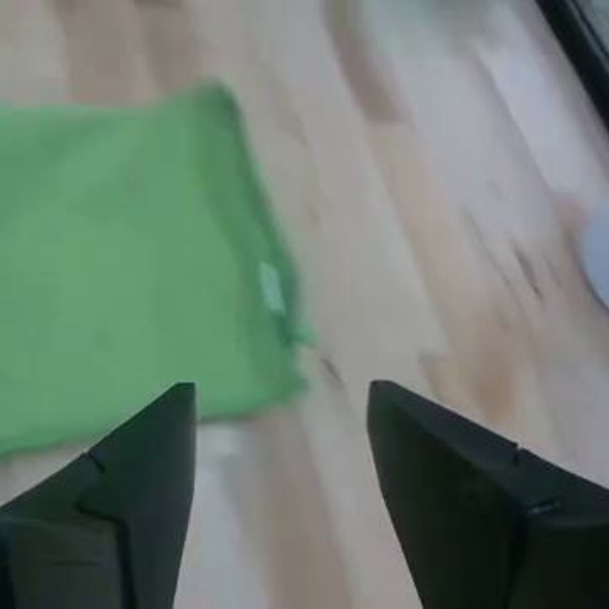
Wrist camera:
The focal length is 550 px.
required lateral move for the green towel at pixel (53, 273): left
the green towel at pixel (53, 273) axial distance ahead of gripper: 13.6 cm
